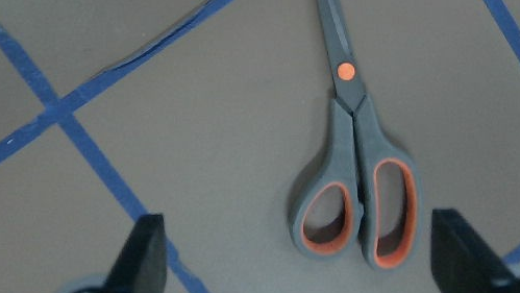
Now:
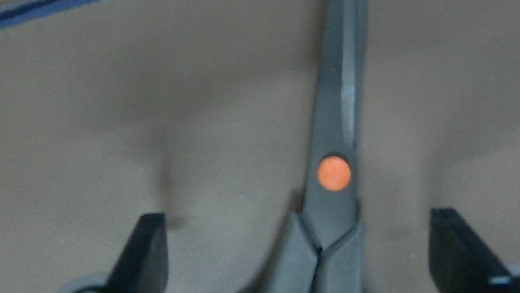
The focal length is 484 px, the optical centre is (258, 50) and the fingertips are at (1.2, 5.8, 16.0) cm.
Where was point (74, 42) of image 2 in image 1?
[192, 50]
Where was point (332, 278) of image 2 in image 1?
[362, 123]
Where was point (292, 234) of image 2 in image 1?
[335, 109]
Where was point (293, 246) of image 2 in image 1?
[338, 114]
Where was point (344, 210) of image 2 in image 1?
[357, 88]
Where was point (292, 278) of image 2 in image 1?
[342, 130]
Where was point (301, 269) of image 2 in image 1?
[346, 125]
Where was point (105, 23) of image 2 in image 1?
[206, 35]
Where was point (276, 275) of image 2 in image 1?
[334, 133]
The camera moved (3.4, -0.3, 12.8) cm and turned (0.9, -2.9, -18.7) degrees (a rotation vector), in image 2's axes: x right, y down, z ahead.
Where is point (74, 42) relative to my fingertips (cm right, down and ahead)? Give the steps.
Match in image 1: (192, 50)
Lens distortion: small
Without the rotation = (192, 50) rotated by (-0.9, 2.9, 18.7) degrees = (219, 40)
Shift in x = 219 - 74 = 145 px
Pixels from centre = 219 - 258 = -39 px
Depth = (focal length × move right - pixels from centre × move ahead) / shift = (484 × 3.4 - (-39) × 12.8) / 145 = (1645.6 - (-499.2)) / 145 = 2144.8 / 145 = 14.8 cm
Right of the camera = (x - centre x) × depth / focal length = (74 - 258) × 14.8 / 484 = -5.6 cm
Down from the camera = (y - centre y) × depth / focal length = (42 - 50) × 14.8 / 484 = -0.2 cm
Offset = (right, down, depth) - fingertips = (-5.6, -0.2, 14.8) - (1.2, 5.8, 16.0) = (-6.8, -6.0, -1.2) cm
Between the fingers? no
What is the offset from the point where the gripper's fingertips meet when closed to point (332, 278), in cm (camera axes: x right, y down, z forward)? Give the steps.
Match in image 1: (362, 123)
Lens distortion: small
Without the rotation = (362, 123) rotated by (-0.9, 2.9, 18.7) degrees = (357, 165)
Shift in y = 165 - 278 = -113 px
Pixels from centre = 165 - 50 = 115 px
Depth = (focal length × move down - pixels from centre × move ahead) / shift = (484 × (-0.3) - 115 × 12.8) / (-113) = (-145.2 - 1472) / (-113) = -1617.2 / (-113) = 14.3 cm
Right of the camera = (x - centre x) × depth / focal length = (332 - 258) × 14.3 / 484 = 2.2 cm
Down from the camera = (y - centre y) × depth / focal length = (278 - 50) × 14.3 / 484 = 6.7 cm
Offset = (right, down, depth) - fingertips = (2.2, 6.7, 14.3) - (1.2, 5.8, 16.0) = (1.0, 0.9, -1.7) cm
Between the fingers? yes
